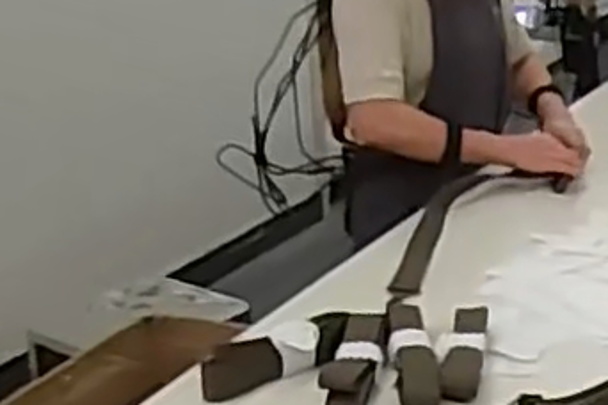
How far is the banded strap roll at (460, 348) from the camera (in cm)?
117.6
